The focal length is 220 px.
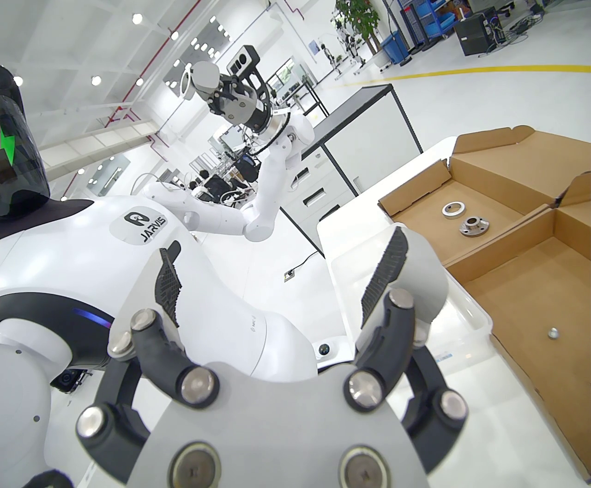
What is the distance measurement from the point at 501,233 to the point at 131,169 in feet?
23.02

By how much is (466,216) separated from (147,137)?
278.04 inches

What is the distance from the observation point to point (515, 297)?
0.34 m

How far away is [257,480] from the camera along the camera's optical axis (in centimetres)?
4.3

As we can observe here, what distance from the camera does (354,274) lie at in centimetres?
60.7

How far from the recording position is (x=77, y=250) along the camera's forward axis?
11.19 inches

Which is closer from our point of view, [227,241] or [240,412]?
[240,412]

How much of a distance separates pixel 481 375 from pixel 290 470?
43.8 cm

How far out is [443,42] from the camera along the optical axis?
3577 mm

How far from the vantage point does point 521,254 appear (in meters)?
0.38

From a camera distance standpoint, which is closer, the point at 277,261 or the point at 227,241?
the point at 277,261

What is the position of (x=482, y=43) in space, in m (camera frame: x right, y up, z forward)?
(2.483, 2.427, 2.384)

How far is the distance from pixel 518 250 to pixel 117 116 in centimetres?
749.8

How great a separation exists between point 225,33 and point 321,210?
19.457ft

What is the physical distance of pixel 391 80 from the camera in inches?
146.83

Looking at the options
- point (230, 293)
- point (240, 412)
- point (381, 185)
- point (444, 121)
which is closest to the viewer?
point (240, 412)

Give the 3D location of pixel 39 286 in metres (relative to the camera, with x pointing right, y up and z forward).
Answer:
(-0.289, -0.057, 0.249)

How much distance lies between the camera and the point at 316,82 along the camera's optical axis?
4.80 meters

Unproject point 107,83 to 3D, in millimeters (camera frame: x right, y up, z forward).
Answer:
(-3658, 3244, 4377)

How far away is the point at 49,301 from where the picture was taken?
0.25m

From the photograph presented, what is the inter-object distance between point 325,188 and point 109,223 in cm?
91.4

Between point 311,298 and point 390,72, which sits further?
point 390,72

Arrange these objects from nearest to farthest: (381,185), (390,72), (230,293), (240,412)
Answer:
(240,412), (230,293), (381,185), (390,72)
